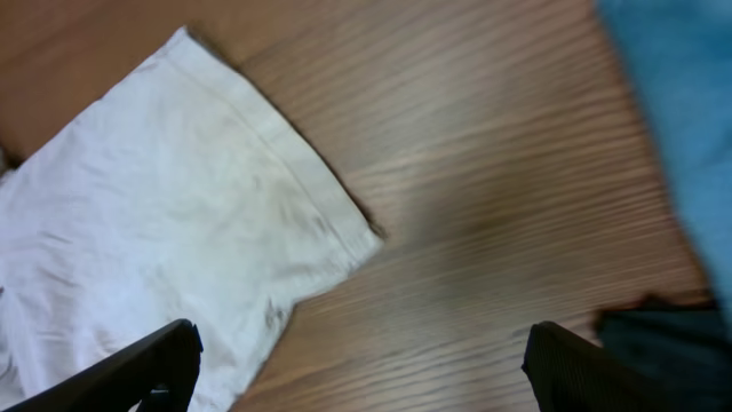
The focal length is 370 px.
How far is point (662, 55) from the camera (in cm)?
23.0
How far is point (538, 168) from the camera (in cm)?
27.7
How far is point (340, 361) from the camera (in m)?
0.340
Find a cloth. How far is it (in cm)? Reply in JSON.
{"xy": [181, 215], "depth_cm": 35.3}
